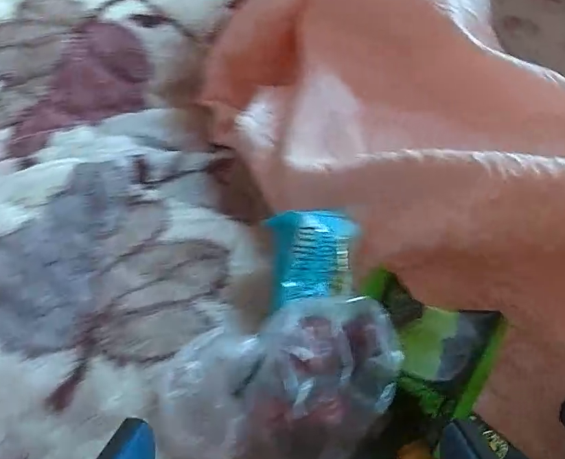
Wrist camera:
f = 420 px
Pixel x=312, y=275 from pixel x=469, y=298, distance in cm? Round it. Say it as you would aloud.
Seven centimetres
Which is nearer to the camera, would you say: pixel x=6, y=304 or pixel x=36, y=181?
Pixel x=6, y=304
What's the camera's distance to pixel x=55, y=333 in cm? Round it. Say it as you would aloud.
Sixteen centimetres
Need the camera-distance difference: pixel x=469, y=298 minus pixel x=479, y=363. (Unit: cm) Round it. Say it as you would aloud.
Two centimetres
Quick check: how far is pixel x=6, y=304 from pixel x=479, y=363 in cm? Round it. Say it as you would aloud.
Twenty centimetres
